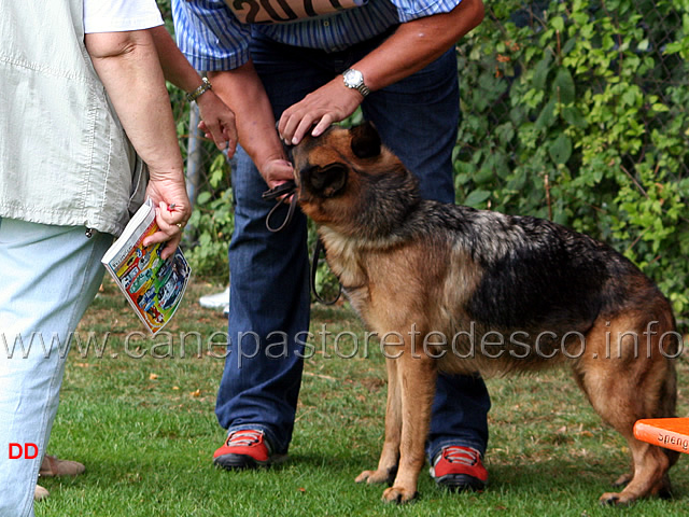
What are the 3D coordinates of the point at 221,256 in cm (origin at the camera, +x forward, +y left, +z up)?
(1616, 114, 1)

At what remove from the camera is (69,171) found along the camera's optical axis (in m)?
4.36

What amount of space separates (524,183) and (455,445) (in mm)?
6451

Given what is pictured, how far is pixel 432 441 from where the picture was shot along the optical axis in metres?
7.52

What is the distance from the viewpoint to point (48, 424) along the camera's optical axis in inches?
176

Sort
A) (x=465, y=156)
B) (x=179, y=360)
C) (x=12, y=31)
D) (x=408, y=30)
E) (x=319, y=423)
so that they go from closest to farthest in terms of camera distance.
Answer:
1. (x=12, y=31)
2. (x=408, y=30)
3. (x=319, y=423)
4. (x=179, y=360)
5. (x=465, y=156)

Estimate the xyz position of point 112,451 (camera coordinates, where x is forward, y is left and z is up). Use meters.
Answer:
(7.73, 1.03, -0.86)

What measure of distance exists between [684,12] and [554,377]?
2969mm

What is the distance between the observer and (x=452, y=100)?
7555 mm

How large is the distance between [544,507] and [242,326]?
1864 mm

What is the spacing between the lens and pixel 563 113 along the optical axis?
42.6ft

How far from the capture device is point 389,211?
22.2ft

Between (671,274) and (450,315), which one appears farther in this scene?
(671,274)

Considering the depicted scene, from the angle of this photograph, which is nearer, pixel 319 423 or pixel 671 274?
pixel 319 423

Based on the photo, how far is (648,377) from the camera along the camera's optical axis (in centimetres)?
688

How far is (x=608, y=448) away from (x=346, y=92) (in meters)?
2.74

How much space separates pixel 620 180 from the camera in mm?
12797

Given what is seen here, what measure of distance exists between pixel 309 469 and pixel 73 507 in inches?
60.0

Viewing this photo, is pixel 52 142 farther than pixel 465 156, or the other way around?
pixel 465 156

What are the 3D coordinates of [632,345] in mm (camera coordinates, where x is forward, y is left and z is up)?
(6797, -1123, -338)

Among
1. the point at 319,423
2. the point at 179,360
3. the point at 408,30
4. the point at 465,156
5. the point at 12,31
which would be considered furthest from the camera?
the point at 465,156

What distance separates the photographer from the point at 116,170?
14.9 feet

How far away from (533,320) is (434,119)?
100 cm
